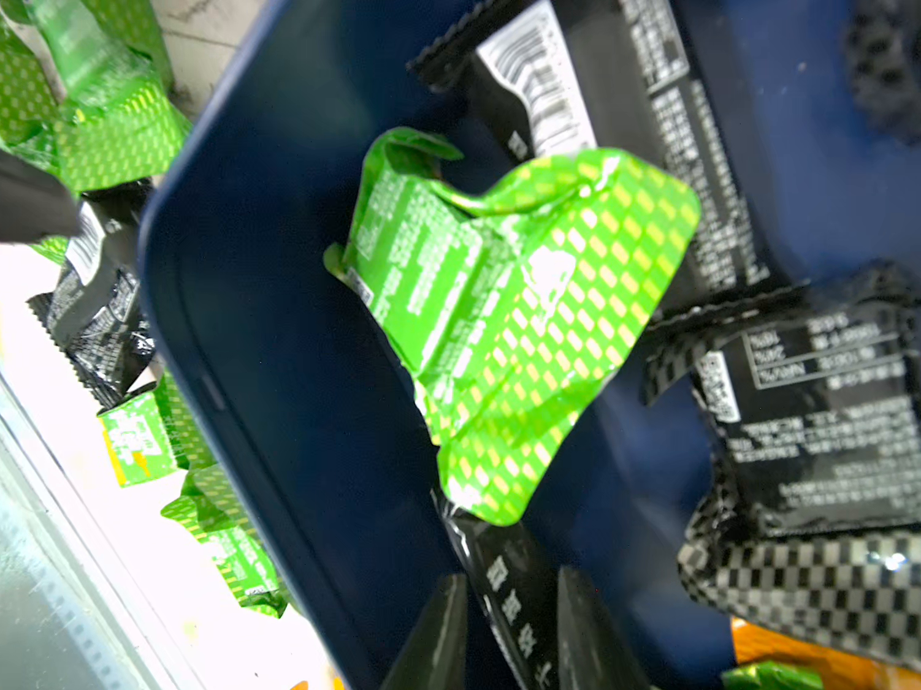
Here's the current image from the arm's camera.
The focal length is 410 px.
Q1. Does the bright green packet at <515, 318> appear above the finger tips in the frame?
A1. yes

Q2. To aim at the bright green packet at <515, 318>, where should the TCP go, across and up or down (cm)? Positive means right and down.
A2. [0.1, -6.0]

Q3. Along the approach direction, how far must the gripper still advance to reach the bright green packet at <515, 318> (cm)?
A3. 1.0

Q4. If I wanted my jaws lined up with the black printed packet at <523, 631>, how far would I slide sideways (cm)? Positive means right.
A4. 0.3

